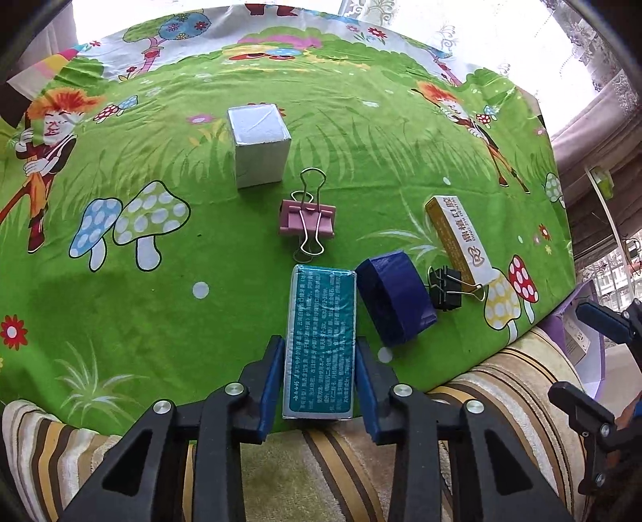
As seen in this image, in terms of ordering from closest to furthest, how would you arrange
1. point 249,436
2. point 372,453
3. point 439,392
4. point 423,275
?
point 249,436 → point 372,453 → point 439,392 → point 423,275

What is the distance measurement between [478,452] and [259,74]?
35.6cm

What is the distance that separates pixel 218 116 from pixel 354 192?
0.14 meters

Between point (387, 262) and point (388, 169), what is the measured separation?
0.346ft

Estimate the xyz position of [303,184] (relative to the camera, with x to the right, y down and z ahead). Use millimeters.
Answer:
(-9, -66, 165)

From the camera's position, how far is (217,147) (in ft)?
0.53

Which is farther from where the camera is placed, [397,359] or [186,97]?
[186,97]

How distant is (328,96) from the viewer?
217mm

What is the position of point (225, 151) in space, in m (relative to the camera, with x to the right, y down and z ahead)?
(-0.070, -0.097, 0.162)

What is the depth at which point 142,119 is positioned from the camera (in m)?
0.16

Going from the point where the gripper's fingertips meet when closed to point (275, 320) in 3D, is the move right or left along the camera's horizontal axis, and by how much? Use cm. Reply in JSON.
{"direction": "left", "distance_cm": 2.2}

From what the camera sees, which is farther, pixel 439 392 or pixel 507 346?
pixel 507 346

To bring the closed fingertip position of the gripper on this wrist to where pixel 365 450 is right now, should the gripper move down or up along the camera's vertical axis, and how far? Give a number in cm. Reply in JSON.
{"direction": "down", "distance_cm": 4.2}

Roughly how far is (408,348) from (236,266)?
0.372 ft

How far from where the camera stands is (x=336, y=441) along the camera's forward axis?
96 mm

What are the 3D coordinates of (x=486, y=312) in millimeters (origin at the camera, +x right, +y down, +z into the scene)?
(138, 28, 165)

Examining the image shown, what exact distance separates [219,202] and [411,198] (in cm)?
14.5

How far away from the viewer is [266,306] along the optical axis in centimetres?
13.2

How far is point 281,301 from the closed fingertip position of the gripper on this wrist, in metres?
0.03

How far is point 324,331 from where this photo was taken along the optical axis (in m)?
0.10

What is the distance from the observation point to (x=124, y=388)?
97 mm

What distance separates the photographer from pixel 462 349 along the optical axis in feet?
0.49

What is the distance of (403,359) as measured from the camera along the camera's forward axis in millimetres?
139

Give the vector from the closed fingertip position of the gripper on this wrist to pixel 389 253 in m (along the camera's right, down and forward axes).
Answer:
(0.041, -0.048, 0.003)

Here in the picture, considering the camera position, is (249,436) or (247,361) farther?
(247,361)

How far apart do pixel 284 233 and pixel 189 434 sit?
0.11 metres

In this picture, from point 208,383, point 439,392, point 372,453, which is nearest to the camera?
point 372,453
